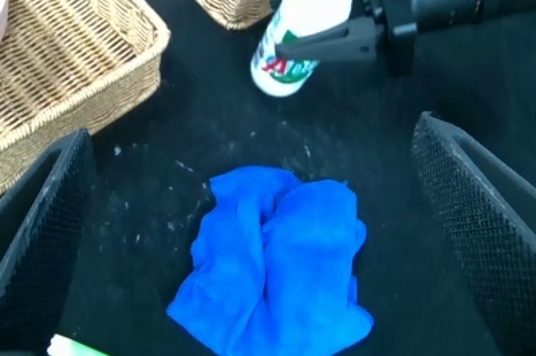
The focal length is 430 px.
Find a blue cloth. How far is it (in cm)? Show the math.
Location: (275, 267)
Opposite edges: (192, 252), (357, 288)
Apparent span = sqrt((357 - 192)^2 + (288 - 252)^2) = 169 px
True span ≈ 12.9 cm
Distance from the camera = focal length * true span / apparent span = 430 * 12.9 / 169 = 32.8 cm
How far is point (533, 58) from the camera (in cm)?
54.0
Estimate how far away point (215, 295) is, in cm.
30.7
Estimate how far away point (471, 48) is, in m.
0.525
